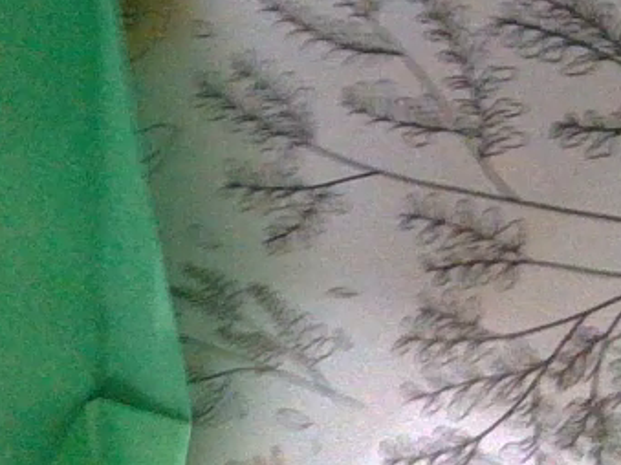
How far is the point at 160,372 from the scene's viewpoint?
0.139 meters

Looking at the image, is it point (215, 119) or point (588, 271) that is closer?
point (588, 271)

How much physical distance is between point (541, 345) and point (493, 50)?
4.1 centimetres

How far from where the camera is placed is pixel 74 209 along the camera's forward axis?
13.4 cm

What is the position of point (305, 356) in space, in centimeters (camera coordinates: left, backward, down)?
(0.1, -12.5, 2.2)

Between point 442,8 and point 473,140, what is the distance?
0.019 meters

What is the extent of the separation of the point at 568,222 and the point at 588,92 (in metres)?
0.017

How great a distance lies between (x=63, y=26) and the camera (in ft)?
0.404

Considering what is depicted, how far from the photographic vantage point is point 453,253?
0.352ft

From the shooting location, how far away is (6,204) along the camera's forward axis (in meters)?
0.125

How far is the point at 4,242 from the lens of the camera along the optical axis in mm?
127

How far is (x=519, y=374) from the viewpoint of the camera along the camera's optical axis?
10.6 cm

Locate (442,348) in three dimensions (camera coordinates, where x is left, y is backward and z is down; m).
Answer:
(-0.020, -0.111, 0.018)

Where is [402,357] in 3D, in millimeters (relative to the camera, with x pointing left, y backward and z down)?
(-14, -115, 20)

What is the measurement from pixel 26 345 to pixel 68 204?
0.029 metres

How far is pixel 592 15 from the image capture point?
0.092 meters

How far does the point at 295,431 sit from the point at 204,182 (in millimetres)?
48

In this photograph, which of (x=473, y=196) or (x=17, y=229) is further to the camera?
(x=17, y=229)

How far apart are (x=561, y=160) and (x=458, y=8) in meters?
0.025

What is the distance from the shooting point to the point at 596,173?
9.5 cm

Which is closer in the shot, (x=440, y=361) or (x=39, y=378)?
(x=440, y=361)
